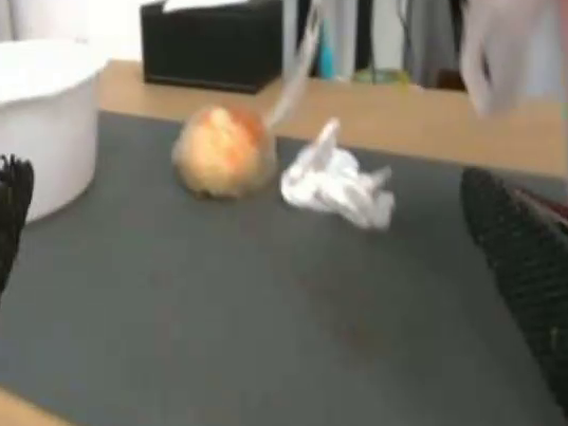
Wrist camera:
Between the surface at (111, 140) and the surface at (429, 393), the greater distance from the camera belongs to the surface at (111, 140).
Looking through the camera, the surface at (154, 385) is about 28.7 cm away.
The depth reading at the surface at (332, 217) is 45.5 cm.
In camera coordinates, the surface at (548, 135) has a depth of 65.3 cm.
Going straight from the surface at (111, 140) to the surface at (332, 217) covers 29.7 cm.
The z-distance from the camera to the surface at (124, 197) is 48.1 cm.
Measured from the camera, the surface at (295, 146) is 59.0 cm away.
